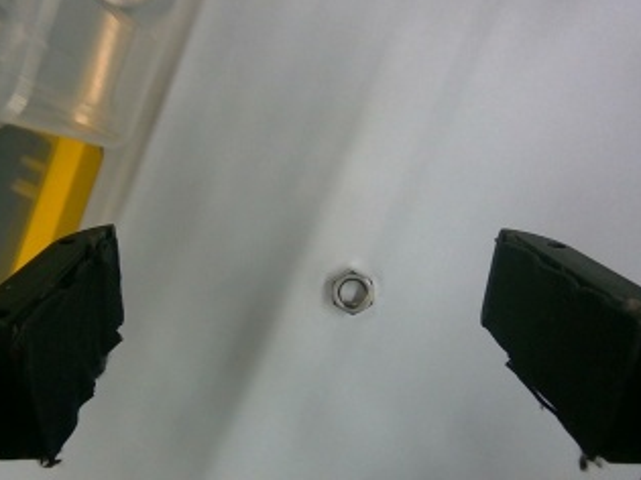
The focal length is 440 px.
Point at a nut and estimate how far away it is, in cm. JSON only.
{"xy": [353, 293], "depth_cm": 23.9}
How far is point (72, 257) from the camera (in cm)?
8.2
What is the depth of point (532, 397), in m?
0.228
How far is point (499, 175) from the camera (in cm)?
22.6
